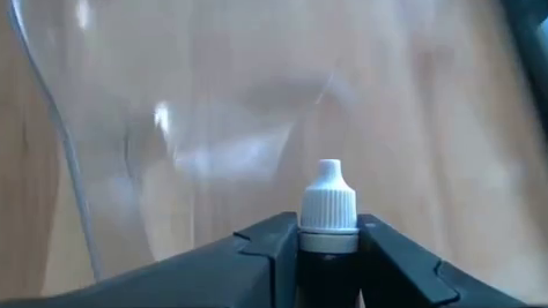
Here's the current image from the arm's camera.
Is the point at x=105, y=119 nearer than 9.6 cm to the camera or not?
No.

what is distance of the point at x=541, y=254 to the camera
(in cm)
Around 22.7 cm.

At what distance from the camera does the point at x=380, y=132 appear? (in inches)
Around 9.5 in.

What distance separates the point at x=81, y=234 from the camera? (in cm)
Around 18.9 cm.

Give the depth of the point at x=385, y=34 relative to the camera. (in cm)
Around 27.6 cm.

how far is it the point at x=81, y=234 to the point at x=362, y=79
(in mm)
Around 194 mm.

